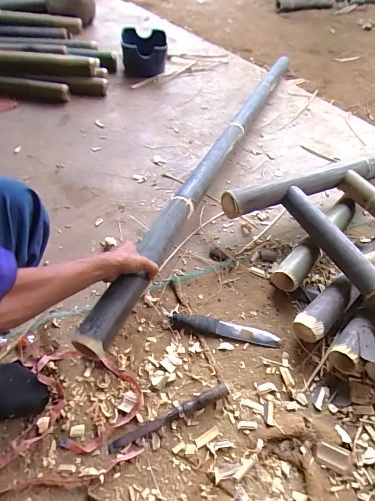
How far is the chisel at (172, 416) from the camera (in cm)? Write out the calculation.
Edges: (108, 448), (227, 388)
Real span ≈ 25.8 cm
Apparent span = √((227 − 108)² + (448 − 388)²) = 133 px
Focal length ≈ 320 px
Depth = focal length × real span ÷ apparent span = 320 × 25.8 ÷ 133 = 62.1 cm
